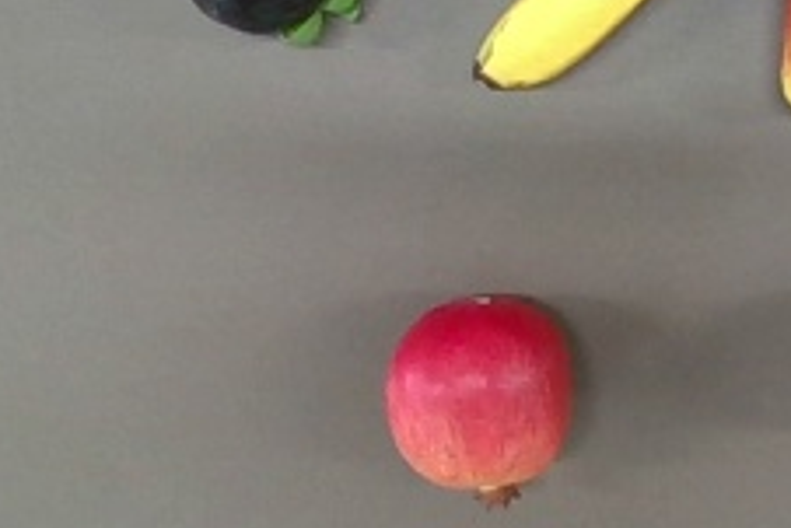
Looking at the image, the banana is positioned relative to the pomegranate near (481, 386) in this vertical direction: up.
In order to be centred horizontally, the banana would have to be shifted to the left.
